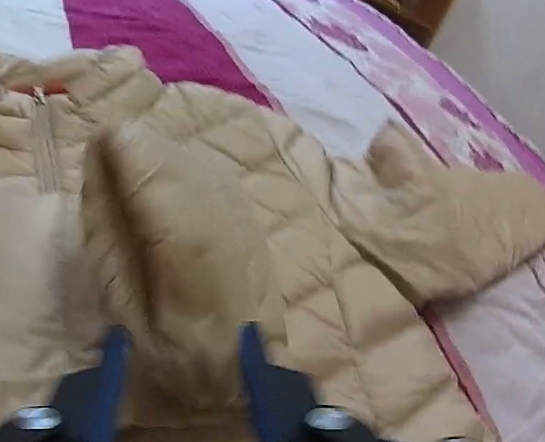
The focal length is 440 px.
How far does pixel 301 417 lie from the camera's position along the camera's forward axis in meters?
0.082

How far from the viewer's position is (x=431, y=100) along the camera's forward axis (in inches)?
26.49

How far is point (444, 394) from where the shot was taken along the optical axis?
236 mm

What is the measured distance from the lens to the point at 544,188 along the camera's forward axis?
1.821 feet

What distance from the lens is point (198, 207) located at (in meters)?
0.140

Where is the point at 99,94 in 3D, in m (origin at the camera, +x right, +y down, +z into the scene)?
(-0.124, -0.094, 0.293)

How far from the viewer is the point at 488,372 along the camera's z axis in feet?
0.968

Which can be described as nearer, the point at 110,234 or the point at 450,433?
the point at 110,234

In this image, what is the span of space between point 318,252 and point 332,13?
0.754 meters

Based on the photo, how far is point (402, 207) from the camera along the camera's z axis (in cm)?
31.3

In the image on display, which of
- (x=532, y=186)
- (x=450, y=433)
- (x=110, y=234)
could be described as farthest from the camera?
(x=532, y=186)

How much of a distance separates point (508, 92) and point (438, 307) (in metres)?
1.744

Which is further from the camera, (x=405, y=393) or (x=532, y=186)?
(x=532, y=186)

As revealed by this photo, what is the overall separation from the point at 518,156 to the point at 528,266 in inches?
13.78

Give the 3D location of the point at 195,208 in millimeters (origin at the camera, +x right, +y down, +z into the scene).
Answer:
(-25, -4, 139)

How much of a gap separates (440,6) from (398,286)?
2096 millimetres

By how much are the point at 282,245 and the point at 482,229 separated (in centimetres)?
22.9

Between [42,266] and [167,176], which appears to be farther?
[42,266]

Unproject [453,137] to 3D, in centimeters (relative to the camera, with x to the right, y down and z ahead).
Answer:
(26.7, -11.9, 59.2)

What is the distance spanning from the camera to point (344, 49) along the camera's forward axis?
2.235 feet

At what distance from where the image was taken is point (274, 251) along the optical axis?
26.2cm

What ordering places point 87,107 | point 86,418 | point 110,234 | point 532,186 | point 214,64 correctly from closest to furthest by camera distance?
point 86,418, point 110,234, point 87,107, point 214,64, point 532,186

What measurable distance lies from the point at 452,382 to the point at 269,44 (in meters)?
0.471
